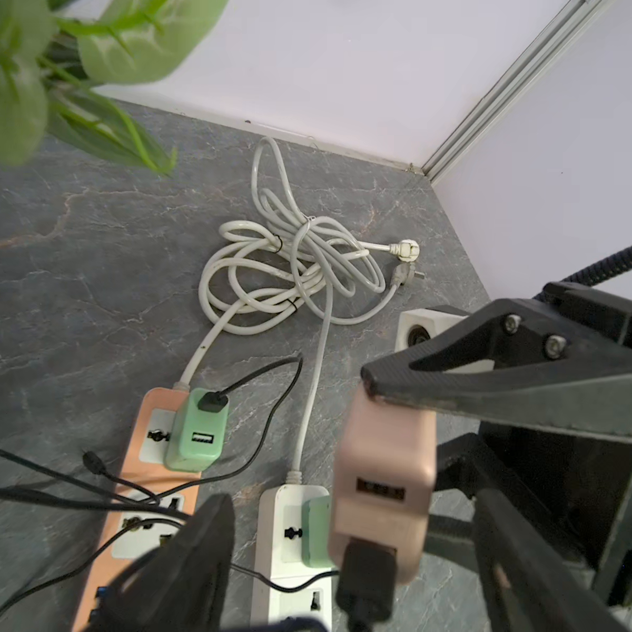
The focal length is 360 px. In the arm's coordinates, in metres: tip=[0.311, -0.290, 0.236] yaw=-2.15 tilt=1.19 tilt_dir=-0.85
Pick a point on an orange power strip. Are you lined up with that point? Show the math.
Orange power strip: at (145, 470)
Where the gripper would land if lowered vertically: (348, 511)
Offset right in the image ≈ -0.034 m
Offset up in the image ≈ 0.043 m
Image right, in the arm's axes = (cos(yaw), sin(yaw)) = (cos(-2.15), sin(-2.15)) = (-0.547, -0.837)
Image up, in the arm's axes = (-sin(yaw), cos(yaw)) = (0.837, -0.547)
Move = offset right × image right + offset up × image up = -0.034 × (-0.547, -0.837) + 0.043 × (0.837, -0.547) = (0.055, 0.005) m
Goal = tip + move = (0.311, -0.290) + (0.055, 0.005) = (0.366, -0.285) m
Distance to move = √(0.055² + 0.005²) = 0.055 m
Lined up (within 0.02 m)? 0.055 ≥ 0.02, so no
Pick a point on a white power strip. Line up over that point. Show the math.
White power strip: at (278, 549)
Where the gripper would land if lowered vertically: (348, 511)
Offset right in the image ≈ 0.065 m (measured parallel to the ground, though from here the point appears left of the landing spot)
Offset up in the image ≈ 0.008 m (measured parallel to the ground, though from here the point appears below the landing spot)
Image right, in the arm's axes = (cos(yaw), sin(yaw)) = (cos(-2.15), sin(-2.15)) = (-0.547, -0.837)
Image up, in the arm's axes = (-sin(yaw), cos(yaw)) = (0.837, -0.547)
Move = offset right × image right + offset up × image up = 0.065 × (-0.547, -0.837) + 0.008 × (0.837, -0.547) = (-0.029, -0.059) m
Goal = tip + move = (0.311, -0.290) + (-0.029, -0.059) = (0.282, -0.349) m
Distance to move = √((-0.029)² + (-0.059)²) = 0.066 m
Lined up before moving (within 0.02 m)? 0.066 ≥ 0.02, so no
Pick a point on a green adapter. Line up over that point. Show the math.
Green adapter: at (194, 444)
Where the gripper would land if lowered vertically: (348, 511)
Offset right in the image ≈ -0.016 m
Offset up in the image ≈ 0.050 m
Image right, in the arm's axes = (cos(yaw), sin(yaw)) = (cos(-2.15), sin(-2.15)) = (-0.547, -0.837)
Image up, in the arm's axes = (-sin(yaw), cos(yaw)) = (0.837, -0.547)
Move = offset right × image right + offset up × image up = -0.016 × (-0.547, -0.837) + 0.050 × (0.837, -0.547) = (0.051, -0.014) m
Goal = tip + move = (0.311, -0.290) + (0.051, -0.014) = (0.362, -0.304) m
Distance to move = √(0.051² + (-0.014)²) = 0.053 m
Lined up before moving (within 0.02 m)? 0.053 ≥ 0.02, so no
